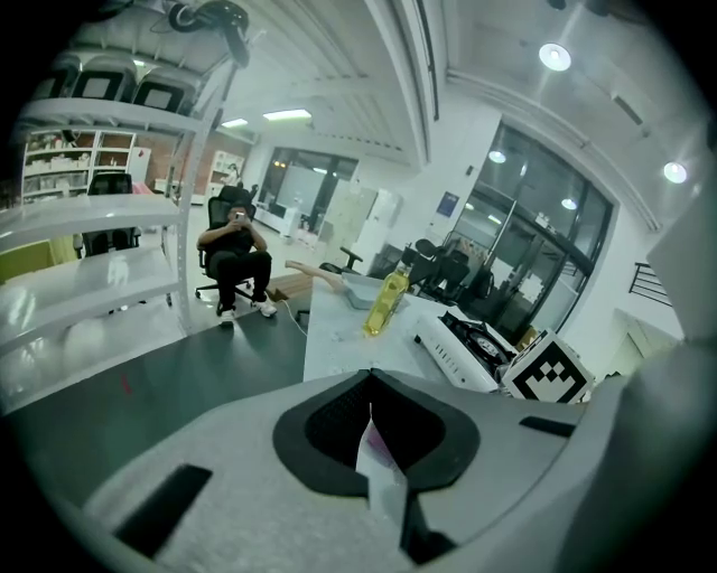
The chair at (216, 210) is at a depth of 1.27 m.
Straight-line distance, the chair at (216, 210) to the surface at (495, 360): 2.19 m.
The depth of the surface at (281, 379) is 0.85 m.
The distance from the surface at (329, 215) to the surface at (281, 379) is 3.19 m.
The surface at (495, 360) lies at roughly 0.29 m from the camera.
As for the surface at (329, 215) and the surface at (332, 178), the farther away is the surface at (332, 178).
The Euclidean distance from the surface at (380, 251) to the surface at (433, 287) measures 1.15 m.
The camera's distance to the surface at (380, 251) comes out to 3.10 m.
